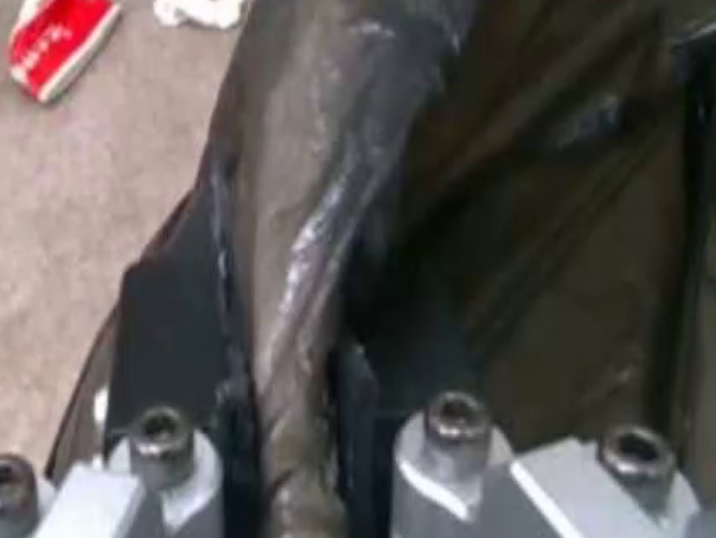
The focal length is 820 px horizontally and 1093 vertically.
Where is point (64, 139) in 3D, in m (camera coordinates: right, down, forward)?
(-0.316, -0.105, 0.855)

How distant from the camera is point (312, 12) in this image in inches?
5.17

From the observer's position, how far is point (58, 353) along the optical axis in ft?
2.257

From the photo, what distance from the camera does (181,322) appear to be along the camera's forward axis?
11.7 centimetres

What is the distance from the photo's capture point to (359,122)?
124 millimetres

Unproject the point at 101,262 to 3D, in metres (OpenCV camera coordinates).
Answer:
(-0.240, -0.004, 0.751)

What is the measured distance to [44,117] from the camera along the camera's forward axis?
0.879 metres

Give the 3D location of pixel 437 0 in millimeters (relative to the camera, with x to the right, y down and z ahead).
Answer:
(12, -31, 131)

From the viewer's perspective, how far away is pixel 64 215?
78.8cm

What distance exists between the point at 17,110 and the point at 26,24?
0.080m

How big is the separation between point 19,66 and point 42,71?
0.089 ft

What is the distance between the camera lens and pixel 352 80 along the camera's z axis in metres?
0.126

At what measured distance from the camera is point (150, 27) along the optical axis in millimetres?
984

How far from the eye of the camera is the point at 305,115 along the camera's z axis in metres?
0.125
